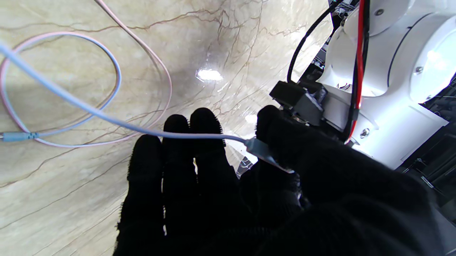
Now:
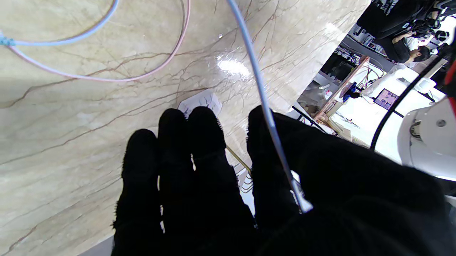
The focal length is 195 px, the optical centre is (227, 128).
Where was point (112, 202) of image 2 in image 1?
[104, 234]
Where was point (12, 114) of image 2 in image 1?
[27, 183]
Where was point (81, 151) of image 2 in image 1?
[80, 198]
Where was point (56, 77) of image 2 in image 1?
[66, 149]
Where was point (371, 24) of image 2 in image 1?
hidden
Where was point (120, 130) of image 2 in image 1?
[115, 175]
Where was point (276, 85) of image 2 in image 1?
[253, 109]
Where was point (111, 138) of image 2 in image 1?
[107, 182]
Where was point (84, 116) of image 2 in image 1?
[86, 171]
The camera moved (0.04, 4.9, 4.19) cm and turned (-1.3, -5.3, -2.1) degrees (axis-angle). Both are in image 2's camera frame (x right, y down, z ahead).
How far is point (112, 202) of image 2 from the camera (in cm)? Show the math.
In image 1: (104, 234)
Lens distortion: small
Corrected for the turn = (104, 234) rotated by (1.3, 5.3, 2.1) degrees = (126, 219)
Disparity in y = 219 - 202 = 17 px
Pixels from centre = 219 - 128 = 91 px
Depth = (focal length * move down - pixels from centre * move ahead) / disparity = (195 * 4.9 - 91 * 4.19) / 17 = (955.5 - 381.29) / 17 = 574.21 / 17 = 33.8 cm
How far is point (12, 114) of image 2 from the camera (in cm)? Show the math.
In image 1: (27, 183)
Lens distortion: too large to triangulate
Depth ~ 14.4 cm
